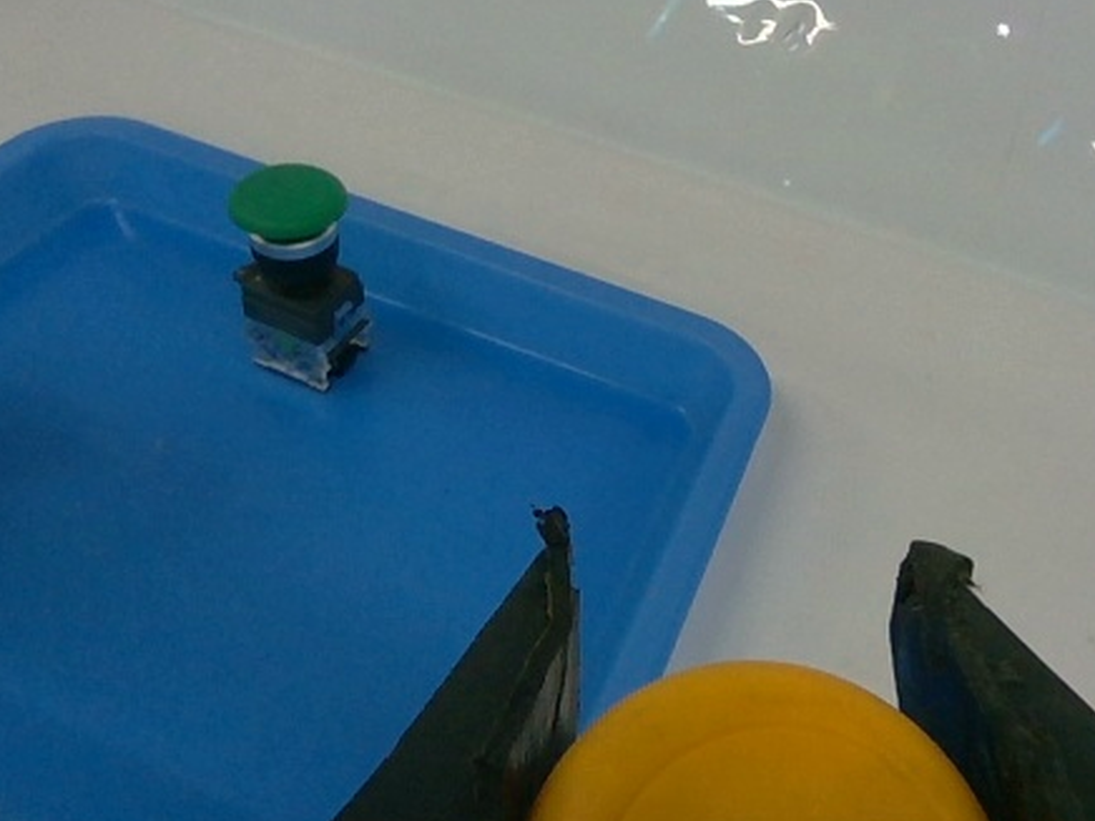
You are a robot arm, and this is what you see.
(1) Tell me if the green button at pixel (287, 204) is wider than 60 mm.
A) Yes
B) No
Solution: B
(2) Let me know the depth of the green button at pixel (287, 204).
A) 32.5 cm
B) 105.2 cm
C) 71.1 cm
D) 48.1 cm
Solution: A
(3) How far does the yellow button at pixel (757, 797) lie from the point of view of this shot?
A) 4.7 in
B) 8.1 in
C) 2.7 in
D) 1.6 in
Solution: C
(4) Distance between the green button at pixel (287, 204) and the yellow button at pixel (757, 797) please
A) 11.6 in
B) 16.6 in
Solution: A
